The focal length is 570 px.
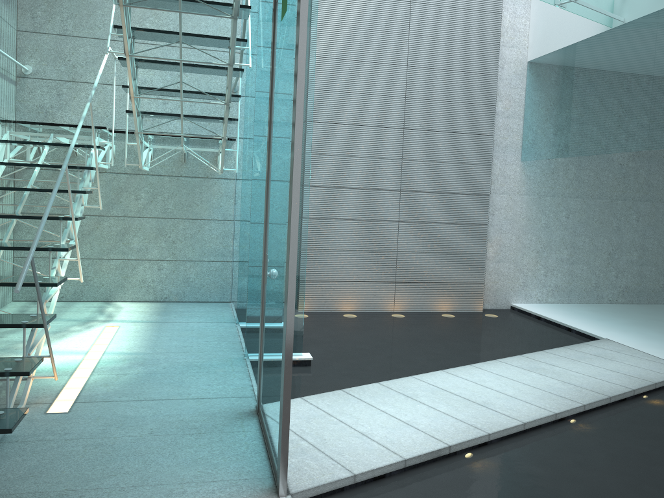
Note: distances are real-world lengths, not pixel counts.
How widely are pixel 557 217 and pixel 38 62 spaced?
5.48m

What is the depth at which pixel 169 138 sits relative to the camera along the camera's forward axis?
4.78 metres

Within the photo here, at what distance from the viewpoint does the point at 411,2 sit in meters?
5.69

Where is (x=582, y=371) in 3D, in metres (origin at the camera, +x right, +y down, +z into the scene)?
(1.68, 0.96, 3.85)

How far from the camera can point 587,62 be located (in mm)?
5244

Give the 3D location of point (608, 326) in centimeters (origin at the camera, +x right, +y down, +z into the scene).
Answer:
(259, 91, 539)

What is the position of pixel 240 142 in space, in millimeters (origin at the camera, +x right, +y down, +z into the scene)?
(-787, -749, 4964)

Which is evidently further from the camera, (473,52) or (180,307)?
(473,52)

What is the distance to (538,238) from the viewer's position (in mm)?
6396

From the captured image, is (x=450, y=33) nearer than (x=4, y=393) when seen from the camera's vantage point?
No

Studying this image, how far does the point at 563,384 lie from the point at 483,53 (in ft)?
11.9

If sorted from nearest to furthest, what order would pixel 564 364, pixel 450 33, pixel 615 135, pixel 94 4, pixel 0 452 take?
pixel 0 452 → pixel 564 364 → pixel 615 135 → pixel 94 4 → pixel 450 33

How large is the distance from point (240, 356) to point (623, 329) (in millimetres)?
3611

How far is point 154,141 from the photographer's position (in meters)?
5.12

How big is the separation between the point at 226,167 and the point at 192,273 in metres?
1.08

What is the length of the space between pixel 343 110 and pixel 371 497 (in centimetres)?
404

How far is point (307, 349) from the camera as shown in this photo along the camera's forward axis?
4.32 metres

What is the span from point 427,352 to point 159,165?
301cm

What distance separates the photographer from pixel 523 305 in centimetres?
632

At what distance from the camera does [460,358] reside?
13.9 ft

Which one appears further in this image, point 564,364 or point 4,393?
point 564,364

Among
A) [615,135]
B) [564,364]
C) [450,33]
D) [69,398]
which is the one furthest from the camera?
[450,33]

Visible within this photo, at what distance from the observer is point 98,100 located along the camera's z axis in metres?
5.28
